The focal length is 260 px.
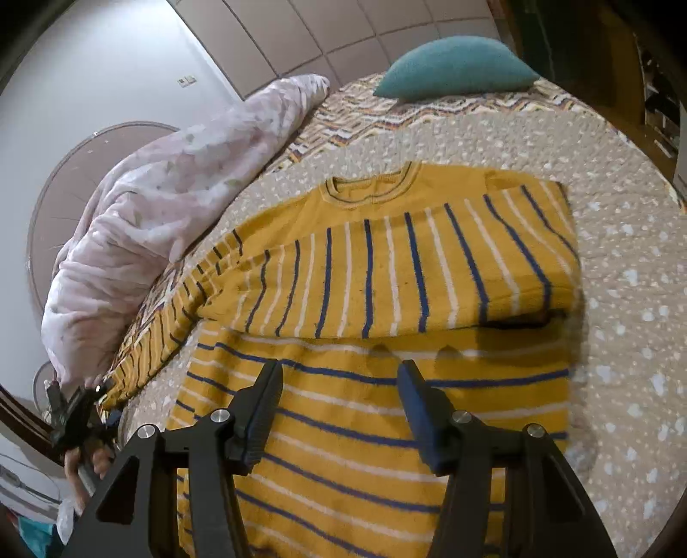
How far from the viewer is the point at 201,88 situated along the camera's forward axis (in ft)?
4.270

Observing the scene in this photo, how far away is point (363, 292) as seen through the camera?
21.9 cm

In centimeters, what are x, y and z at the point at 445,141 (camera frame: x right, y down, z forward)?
(16.9, -24.9, 34.9)

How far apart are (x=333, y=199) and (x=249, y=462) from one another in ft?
1.139

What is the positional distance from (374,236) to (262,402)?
0.201 metres

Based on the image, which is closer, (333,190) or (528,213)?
(528,213)

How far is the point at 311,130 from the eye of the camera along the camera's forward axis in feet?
2.365

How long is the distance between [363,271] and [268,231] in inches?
8.55

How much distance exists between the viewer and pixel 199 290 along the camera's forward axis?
35.8cm

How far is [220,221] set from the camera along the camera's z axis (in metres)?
0.564

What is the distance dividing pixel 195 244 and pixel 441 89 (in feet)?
2.346

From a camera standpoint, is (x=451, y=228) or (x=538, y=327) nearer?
(x=538, y=327)

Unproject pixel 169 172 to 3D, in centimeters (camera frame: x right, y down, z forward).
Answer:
(-41.5, -29.8, 49.2)

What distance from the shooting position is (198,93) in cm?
129.6

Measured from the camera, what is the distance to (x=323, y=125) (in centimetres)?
70.1

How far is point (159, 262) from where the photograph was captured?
57.4 centimetres

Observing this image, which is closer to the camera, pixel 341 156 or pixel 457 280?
pixel 457 280

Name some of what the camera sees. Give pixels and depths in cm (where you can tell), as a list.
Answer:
- teal pillow (455, 65)
- bedspread (623, 279)
- yellow sweater (387, 275): 21.7 cm
- pink quilt (163, 202): 49.0 cm
